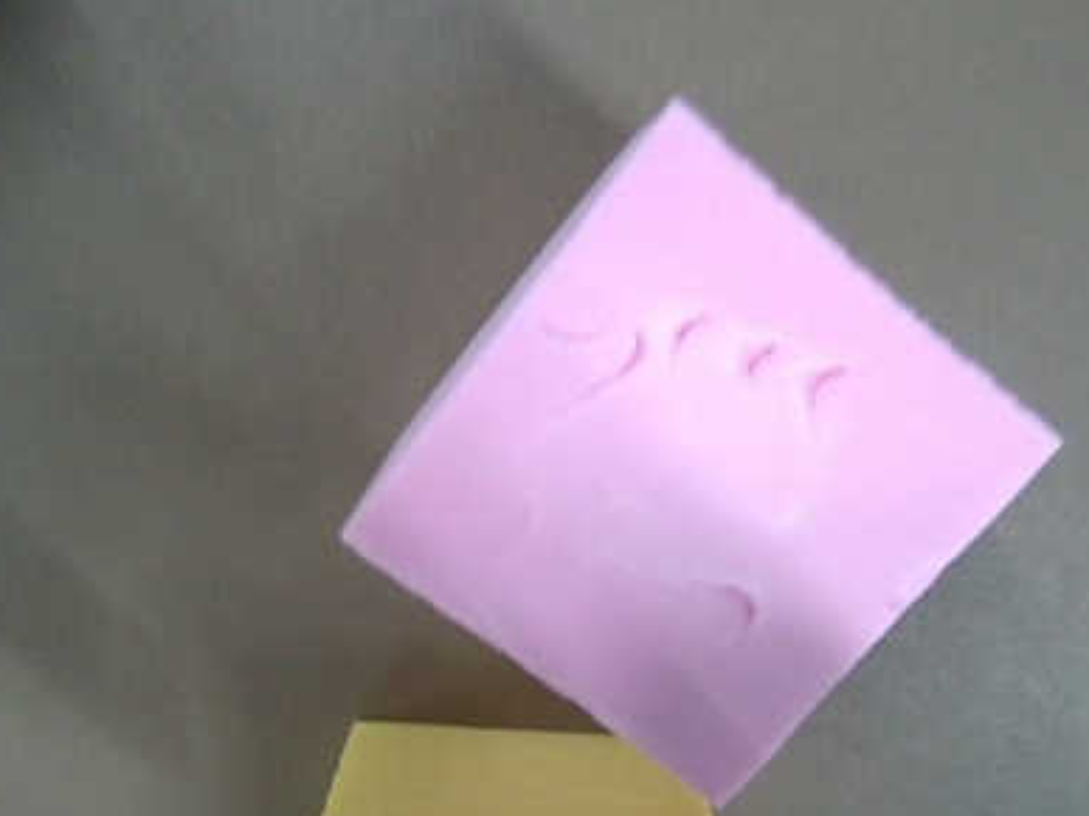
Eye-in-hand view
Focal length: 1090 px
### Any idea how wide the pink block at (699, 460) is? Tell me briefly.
2.3 inches, roughly.

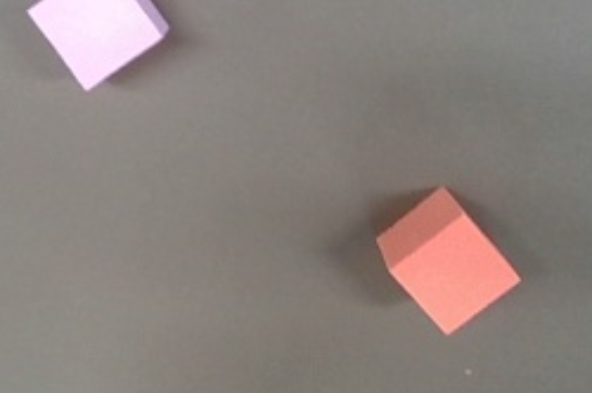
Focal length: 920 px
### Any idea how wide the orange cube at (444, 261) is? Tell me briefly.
3.1 inches, roughly.

